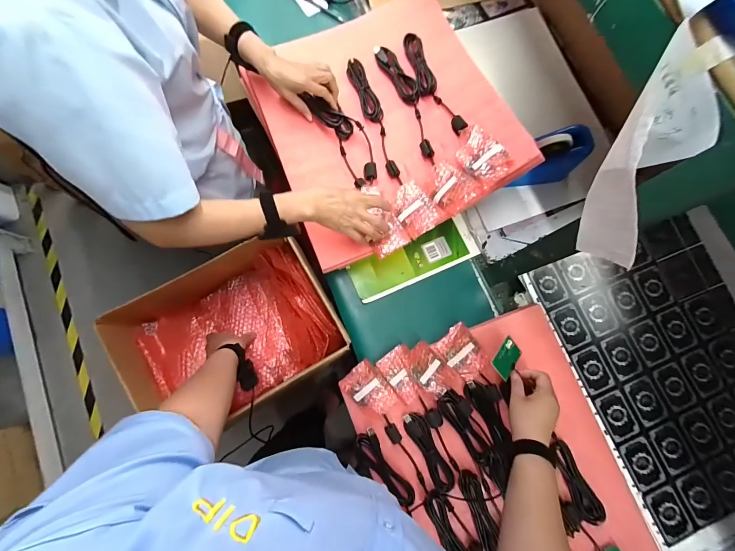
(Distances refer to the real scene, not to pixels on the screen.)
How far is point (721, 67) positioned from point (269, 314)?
757 mm

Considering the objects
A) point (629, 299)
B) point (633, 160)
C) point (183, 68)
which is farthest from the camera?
point (629, 299)

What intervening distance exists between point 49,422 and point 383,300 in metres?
1.33

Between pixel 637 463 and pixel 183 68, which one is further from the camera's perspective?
pixel 637 463

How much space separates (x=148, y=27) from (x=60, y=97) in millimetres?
146

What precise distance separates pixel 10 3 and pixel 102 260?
1.55 m

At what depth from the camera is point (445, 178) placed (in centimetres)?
59.9

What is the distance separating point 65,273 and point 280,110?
130.9 centimetres

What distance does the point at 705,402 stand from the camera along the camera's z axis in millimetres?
675

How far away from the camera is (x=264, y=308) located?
0.76m

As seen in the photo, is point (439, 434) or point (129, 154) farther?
point (439, 434)

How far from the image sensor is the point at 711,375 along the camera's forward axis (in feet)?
2.21

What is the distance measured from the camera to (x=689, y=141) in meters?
0.30

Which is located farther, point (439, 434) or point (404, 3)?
point (404, 3)

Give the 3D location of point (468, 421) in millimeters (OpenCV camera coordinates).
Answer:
(192, 278, 624)

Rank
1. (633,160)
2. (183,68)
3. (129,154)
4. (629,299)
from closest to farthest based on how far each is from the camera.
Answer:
(633,160), (129,154), (183,68), (629,299)

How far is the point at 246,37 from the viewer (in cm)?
58.5

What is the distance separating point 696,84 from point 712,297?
2.175ft

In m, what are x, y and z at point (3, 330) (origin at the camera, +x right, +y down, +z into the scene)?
(-1.430, 0.216, 1.275)

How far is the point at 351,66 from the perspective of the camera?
0.69m

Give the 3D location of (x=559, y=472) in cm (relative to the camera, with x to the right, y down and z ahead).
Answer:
(36.6, 37.4, 62.7)

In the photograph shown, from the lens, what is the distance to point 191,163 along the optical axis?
1.735ft

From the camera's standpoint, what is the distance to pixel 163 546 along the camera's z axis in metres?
0.20
